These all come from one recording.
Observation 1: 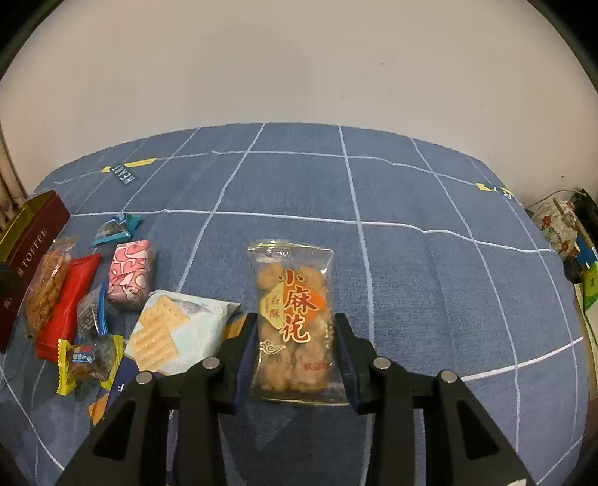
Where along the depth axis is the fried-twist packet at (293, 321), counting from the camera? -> 10.9 centimeters.
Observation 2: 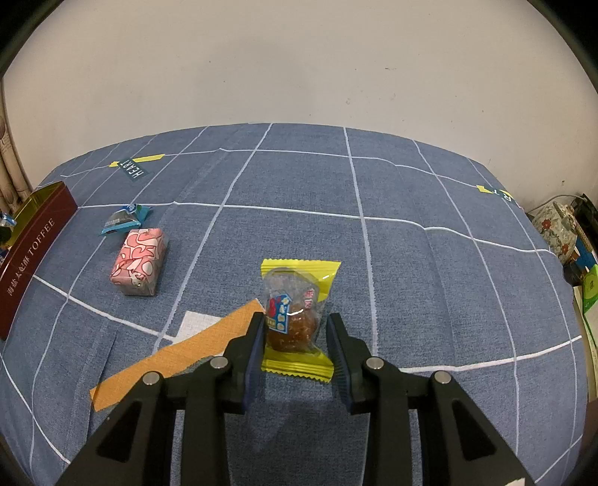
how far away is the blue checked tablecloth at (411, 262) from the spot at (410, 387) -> 11.5 centimeters.
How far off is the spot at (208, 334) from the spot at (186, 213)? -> 12.4 centimeters.
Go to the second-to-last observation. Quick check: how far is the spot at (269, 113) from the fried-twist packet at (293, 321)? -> 36.3 centimeters.
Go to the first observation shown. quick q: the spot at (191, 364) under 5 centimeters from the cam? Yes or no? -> No.
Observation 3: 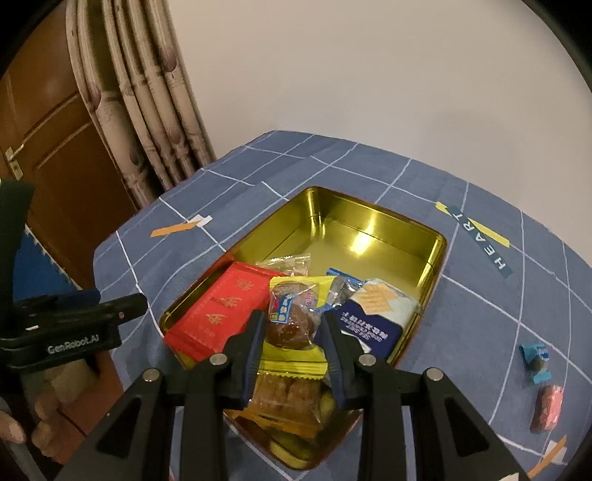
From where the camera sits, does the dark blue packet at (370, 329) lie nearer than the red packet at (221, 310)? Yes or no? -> Yes.
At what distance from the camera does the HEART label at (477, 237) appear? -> 23.9 centimeters.
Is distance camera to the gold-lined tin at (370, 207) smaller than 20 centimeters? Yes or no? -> No.
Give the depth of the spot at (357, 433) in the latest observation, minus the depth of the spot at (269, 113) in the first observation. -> -20.1 centimeters.
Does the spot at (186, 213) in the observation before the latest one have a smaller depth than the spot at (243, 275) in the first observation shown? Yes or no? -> No.
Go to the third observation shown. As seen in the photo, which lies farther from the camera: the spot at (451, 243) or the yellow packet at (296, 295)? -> The spot at (451, 243).
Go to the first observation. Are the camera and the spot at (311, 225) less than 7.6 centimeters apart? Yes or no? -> No.
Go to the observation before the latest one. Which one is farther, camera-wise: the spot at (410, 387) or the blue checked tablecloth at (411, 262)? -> The blue checked tablecloth at (411, 262).
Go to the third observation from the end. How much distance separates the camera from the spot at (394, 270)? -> 15.4 centimeters.
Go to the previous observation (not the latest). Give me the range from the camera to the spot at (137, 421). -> 4.5 centimeters.
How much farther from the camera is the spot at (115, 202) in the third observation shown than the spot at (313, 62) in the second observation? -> 48.4 centimeters.
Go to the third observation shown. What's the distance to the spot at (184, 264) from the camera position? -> 26.4 centimeters.
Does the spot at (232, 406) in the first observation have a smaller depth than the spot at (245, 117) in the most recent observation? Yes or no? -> Yes.
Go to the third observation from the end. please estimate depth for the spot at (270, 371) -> 9.6 centimeters.
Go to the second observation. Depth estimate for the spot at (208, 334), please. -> 12.4 centimeters.
